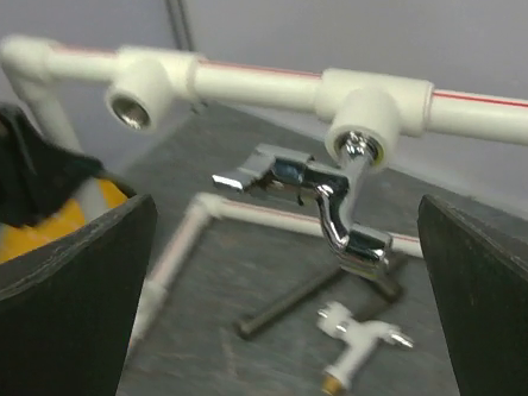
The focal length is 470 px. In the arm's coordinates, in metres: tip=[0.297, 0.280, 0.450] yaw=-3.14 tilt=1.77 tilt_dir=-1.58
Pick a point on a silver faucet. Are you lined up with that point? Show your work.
Silver faucet: at (274, 170)
Going straight down, the gripper lands: below the picture
Error right in the picture: about -0.011 m
Error up in the picture: about 0.070 m
Picture right, in the arm's axes = (cos(yaw), sin(yaw)) = (cos(-3.14), sin(-3.14)) = (-1.000, -0.002)
Picture up, in the arm's axes = (-sin(yaw), cos(yaw)) = (0.002, -1.000)
Move = error right * picture right + error up * picture up = -0.011 * (-1.000, -0.002) + 0.070 * (0.002, -1.000) = (0.011, -0.070) m
Goal = tip + move = (0.297, 0.280) + (0.011, -0.070) = (0.308, 0.210) m
Distance to move = sqrt(0.011^2 + (-0.070)^2) = 0.071 m
Lined up (within 0.02 m)? 0.071 >= 0.02, so no
